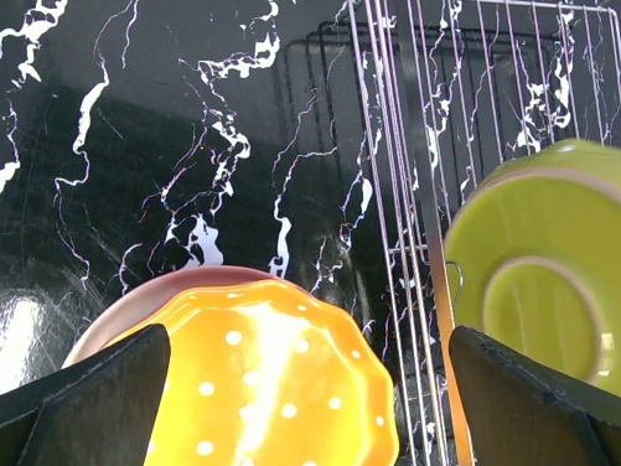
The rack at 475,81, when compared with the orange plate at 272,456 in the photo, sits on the right.
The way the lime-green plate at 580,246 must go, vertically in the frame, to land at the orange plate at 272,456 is down.
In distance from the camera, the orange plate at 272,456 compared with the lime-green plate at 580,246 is farther.
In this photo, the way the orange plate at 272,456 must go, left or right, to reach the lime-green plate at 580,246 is right.
